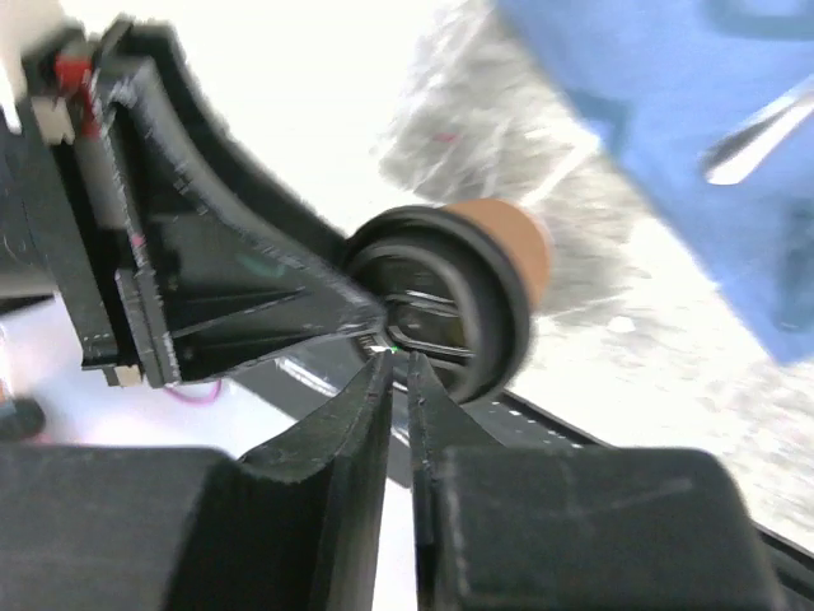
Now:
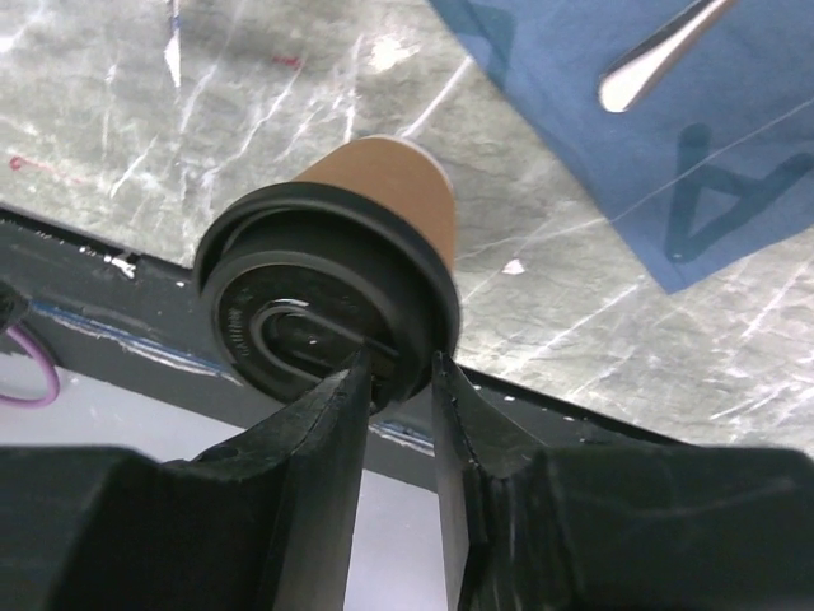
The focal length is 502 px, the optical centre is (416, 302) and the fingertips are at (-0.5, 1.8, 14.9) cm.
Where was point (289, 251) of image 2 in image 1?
[411, 248]
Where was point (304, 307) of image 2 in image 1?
[417, 298]
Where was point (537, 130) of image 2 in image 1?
[648, 199]
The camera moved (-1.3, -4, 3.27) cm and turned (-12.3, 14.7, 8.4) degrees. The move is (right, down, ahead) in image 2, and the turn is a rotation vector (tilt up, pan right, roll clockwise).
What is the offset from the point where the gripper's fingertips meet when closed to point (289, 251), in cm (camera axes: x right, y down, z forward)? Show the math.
Match in image 1: (411, 248)
Lens distortion: small
Corrected for the turn = (411, 248) rotated by (12.3, -14.7, -8.4) degrees = (258, 141)
Parallax in y = 141 − 251 = -110 px
Pixels from centre = 141 − 302 = -161 px
Depth = (focal length × move down − pixels from centre × move ahead) ÷ parallax = (502 × (-4) − (-161) × 3.27) ÷ (-110) = (-2008 − (-526.47)) ÷ (-110) = -1481.53 ÷ (-110) = 13.5 cm
Right of the camera = (x − centre x) × depth ÷ focal length = (289 − 416) × 13.5 ÷ 502 = -3.4 cm
Down from the camera = (y − centre y) × depth ÷ focal length = (251 − 302) × 13.5 ÷ 502 = -1.4 cm
From the fingertips = (right, down, depth) − fingertips = (-3.4, -1.4, 13.5) − (-0.5, 1.8, 14.9) = (-2.9, -3.2, -1.4) cm
Between the fingers? no
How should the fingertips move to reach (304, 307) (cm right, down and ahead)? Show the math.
Match in image 1: (417, 298)
Lens distortion: small
Corrected for the turn = (417, 298) rotated by (12.3, -14.7, -8.4) degrees = (275, 196)
Parallax in y = 196 − 307 = -111 px
Pixels from centre = 196 − 302 = -106 px
Depth = (focal length × move down − pixels from centre × move ahead) ÷ parallax = (502 × (-4) − (-106) × 3.27) ÷ (-111) = (-2008 − (-346.62)) ÷ (-111) = -1661.38 ÷ (-111) = 15.0 cm
Right of the camera = (x − centre x) × depth ÷ focal length = (304 − 416) × 15.0 ÷ 502 = -3.3 cm
Down from the camera = (y − centre y) × depth ÷ focal length = (307 − 302) × 15.0 ÷ 502 = 0.1 cm
From the fingertips = (right, down, depth) − fingertips = (-3.3, 0.1, 15.0) − (-0.5, 1.8, 14.9) = (-2.8, -1.7, 0.1) cm
Between the fingers? maybe
